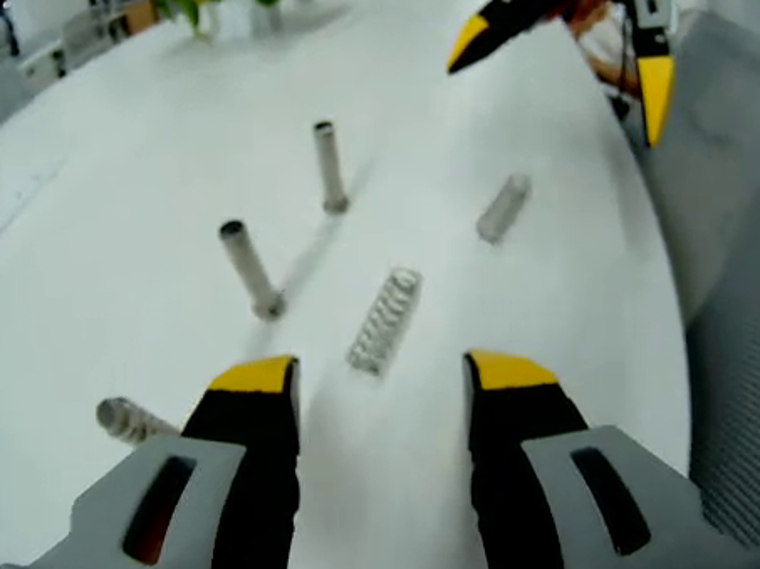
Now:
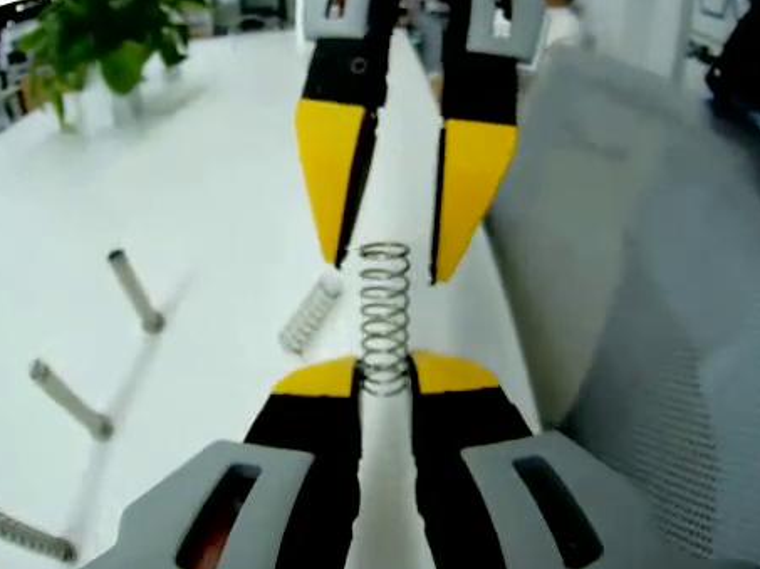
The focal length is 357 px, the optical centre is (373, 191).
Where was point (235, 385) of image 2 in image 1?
[428, 265]
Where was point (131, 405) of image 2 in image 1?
[309, 283]
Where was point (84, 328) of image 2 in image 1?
[248, 208]
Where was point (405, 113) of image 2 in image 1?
[552, 51]
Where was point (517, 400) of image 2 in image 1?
[666, 310]
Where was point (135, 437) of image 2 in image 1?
[311, 315]
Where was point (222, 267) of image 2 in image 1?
[404, 160]
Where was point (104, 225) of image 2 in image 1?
[263, 118]
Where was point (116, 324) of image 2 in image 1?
[289, 205]
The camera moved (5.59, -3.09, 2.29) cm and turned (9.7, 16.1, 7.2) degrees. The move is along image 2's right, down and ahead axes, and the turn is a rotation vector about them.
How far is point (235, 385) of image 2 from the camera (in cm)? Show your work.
Match in image 1: (428, 265)
Lens distortion: too large to triangulate
Estimated depth: about 15.5 cm
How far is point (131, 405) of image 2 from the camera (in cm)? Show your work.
Match in image 1: (309, 283)
Lens distortion: too large to triangulate
Estimated depth: about 13.1 cm
